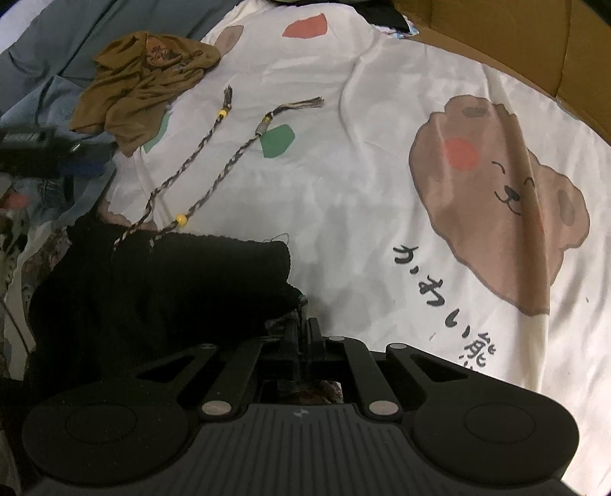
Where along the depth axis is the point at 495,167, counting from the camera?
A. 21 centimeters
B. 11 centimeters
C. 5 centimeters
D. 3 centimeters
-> A. 21 centimeters
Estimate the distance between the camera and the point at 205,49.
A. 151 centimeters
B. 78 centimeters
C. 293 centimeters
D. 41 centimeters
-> D. 41 centimeters
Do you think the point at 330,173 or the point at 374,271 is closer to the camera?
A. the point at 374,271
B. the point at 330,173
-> A. the point at 374,271
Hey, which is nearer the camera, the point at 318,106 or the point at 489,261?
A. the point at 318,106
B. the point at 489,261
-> B. the point at 489,261
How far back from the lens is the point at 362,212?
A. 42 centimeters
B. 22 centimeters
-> B. 22 centimeters
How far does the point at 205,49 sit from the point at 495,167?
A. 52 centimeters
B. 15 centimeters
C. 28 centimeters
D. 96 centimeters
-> A. 52 centimeters
